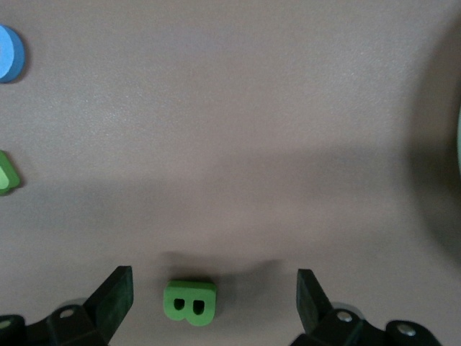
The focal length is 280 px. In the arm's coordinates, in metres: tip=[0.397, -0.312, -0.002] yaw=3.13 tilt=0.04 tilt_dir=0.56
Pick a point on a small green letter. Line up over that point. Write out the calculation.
Small green letter: pixel (189, 300)
Spot straight below the gripper: (215, 281)
Offset right in the image: about -0.014 m
Offset up in the image: about -0.009 m
Image right, in the arm's axes = (cos(yaw), sin(yaw)) = (cos(3.13), sin(3.13)) = (-1.000, 0.012)
Image up, in the arm's axes = (-sin(yaw), cos(yaw)) = (-0.012, -1.000)
Move = offset right * image right + offset up * image up = -0.014 * (-1.000, 0.012) + (-0.009) * (-0.012, -1.000) = (0.014, 0.009) m
New position = tip + move = (0.397, -0.312) + (0.014, 0.009) = (0.411, -0.303) m
Length of the move = sqrt(0.014^2 + 0.009^2) = 0.017 m
Lined up to begin with (within 0.02 m)? 0.017 < 0.02, so yes
